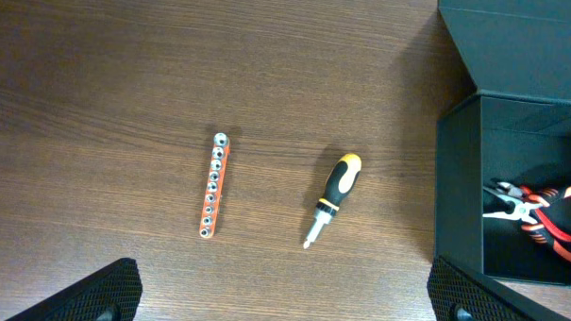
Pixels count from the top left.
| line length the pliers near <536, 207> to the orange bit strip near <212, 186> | 0.374 meters |
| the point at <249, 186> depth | 0.366 meters |
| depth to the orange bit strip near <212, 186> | 0.347 meters |
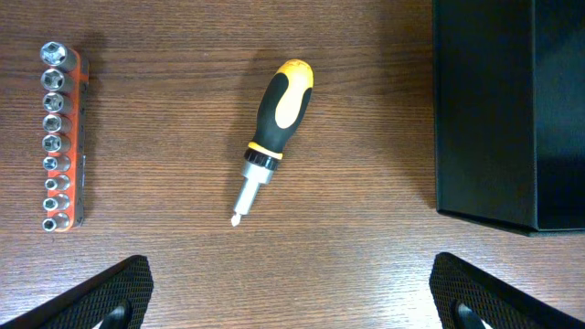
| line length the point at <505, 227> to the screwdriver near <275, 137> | 0.143 meters |
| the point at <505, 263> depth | 0.235 meters |
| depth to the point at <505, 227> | 0.164 meters |
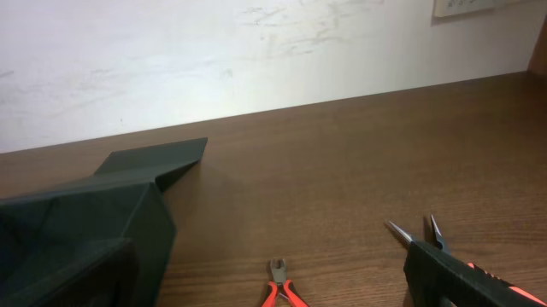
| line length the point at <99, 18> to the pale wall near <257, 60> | 0.309 meters |
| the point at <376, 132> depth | 0.481 meters |
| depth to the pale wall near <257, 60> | 0.574 meters |
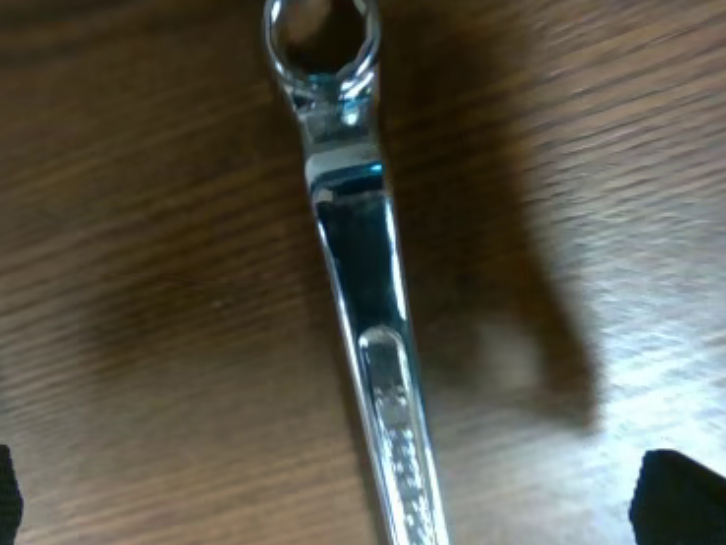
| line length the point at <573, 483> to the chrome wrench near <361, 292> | 0.053 meters |
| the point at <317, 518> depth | 0.117 meters |
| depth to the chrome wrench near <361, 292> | 0.099 meters |
